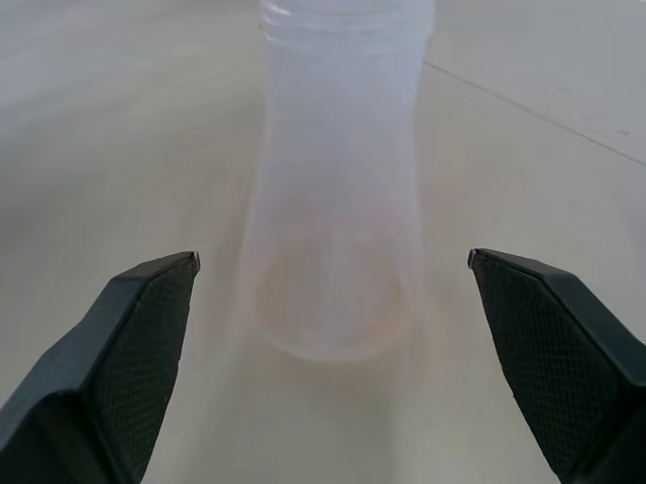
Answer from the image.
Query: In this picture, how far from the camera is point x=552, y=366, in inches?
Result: About 2.7 inches.
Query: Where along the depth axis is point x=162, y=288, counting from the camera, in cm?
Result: About 7.7 centimetres.
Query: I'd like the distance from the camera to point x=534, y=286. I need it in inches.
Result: About 2.9 inches.
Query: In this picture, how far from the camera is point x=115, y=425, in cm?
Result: About 6.0 centimetres.
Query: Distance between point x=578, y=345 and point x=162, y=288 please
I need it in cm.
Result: About 7.4 centimetres.
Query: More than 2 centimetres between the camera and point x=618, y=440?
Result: Yes.
